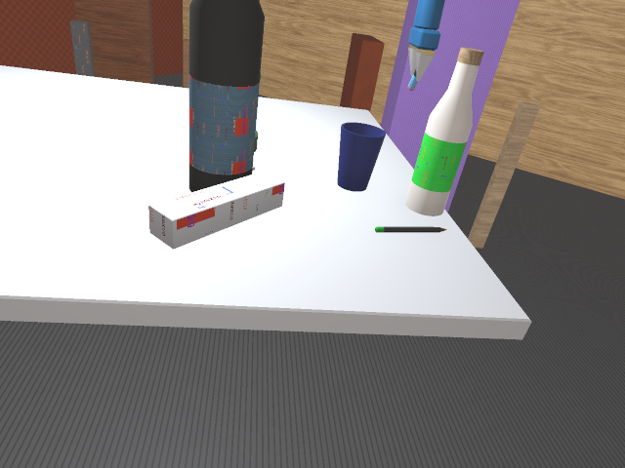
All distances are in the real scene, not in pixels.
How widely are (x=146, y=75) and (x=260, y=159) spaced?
2.197 metres

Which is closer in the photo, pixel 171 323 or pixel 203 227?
pixel 171 323

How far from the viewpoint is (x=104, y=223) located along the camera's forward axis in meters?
0.508

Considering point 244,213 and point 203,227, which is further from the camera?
point 244,213

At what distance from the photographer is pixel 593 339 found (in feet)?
5.530

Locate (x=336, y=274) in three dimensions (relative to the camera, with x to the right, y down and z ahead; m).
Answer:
(0.027, 0.045, 0.487)

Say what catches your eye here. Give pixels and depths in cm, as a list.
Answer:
- cup [357,154]: 65.4 cm
- box [214,209]: 50.6 cm
- bottle [444,139]: 59.6 cm
- pencil [408,229]: 59.3 cm

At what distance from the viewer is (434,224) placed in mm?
631

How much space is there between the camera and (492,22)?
200.4cm

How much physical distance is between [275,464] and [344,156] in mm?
811

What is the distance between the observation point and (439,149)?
604 mm

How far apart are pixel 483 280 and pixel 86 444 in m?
1.023

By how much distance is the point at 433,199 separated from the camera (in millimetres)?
640

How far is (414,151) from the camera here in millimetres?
2295

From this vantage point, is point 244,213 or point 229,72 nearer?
point 229,72

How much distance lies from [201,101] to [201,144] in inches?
2.15

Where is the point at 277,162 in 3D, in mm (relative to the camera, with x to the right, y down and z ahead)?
(-60, -124, 753)

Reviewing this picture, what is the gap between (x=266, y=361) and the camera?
1.354 m
